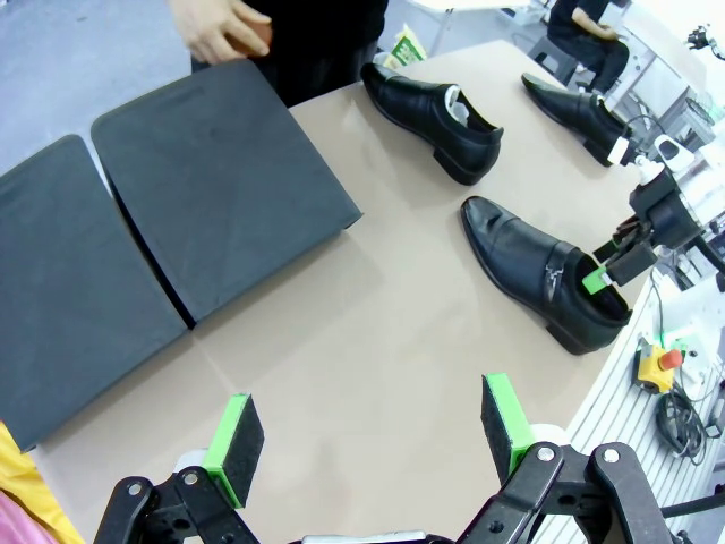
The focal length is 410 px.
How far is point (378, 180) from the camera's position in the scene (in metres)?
0.558

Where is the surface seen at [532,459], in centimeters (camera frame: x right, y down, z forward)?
(4.3, 4.6, 9.2)

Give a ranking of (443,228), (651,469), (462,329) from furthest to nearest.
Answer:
1. (651,469)
2. (443,228)
3. (462,329)

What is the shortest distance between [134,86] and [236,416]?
2167 mm

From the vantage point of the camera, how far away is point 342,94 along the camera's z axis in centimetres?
62.0

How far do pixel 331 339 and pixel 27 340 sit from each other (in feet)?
1.039

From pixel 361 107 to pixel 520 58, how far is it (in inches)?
20.58

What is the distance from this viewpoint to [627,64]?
1.897 meters

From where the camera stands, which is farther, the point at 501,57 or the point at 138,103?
the point at 501,57

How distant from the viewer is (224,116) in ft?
1.342

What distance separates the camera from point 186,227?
1.214ft

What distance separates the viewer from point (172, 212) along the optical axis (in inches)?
14.42

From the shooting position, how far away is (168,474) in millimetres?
340

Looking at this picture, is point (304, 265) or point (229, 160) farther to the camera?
point (304, 265)

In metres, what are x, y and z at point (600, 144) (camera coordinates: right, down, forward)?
(0.480, -0.273, 0.705)

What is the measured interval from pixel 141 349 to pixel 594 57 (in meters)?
2.677

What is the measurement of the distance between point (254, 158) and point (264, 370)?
22.4 cm

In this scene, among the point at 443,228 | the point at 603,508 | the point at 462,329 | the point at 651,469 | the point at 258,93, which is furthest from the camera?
the point at 651,469

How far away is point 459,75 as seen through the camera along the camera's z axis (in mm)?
735

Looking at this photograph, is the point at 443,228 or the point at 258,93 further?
the point at 443,228

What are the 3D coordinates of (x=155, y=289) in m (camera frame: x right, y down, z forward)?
(-0.191, 0.009, 0.345)

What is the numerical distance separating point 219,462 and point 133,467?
327mm

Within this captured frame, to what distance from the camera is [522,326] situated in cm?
51.4
